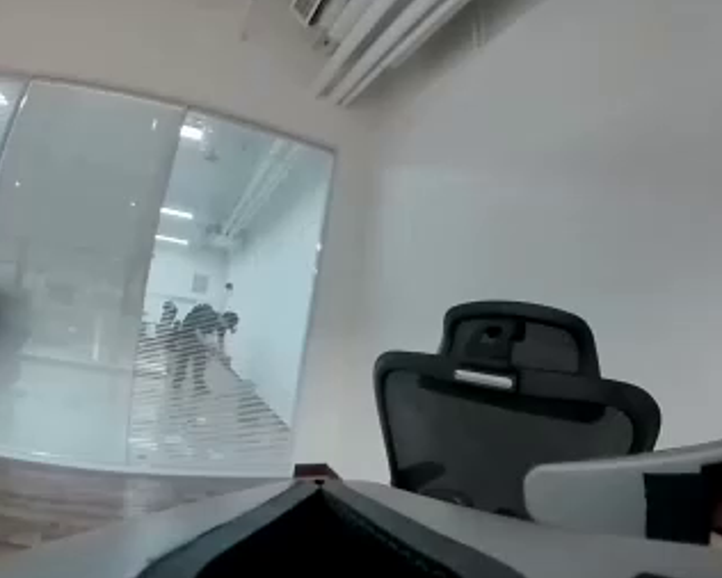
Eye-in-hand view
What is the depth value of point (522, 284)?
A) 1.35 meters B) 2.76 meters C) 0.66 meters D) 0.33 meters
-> A
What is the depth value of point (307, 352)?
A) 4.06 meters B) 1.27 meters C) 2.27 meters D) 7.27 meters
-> C
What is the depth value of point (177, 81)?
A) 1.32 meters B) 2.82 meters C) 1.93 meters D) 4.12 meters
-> C
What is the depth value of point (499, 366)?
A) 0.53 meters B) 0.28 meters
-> A
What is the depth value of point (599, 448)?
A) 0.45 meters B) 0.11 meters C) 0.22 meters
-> A
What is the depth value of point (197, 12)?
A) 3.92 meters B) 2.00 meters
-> B
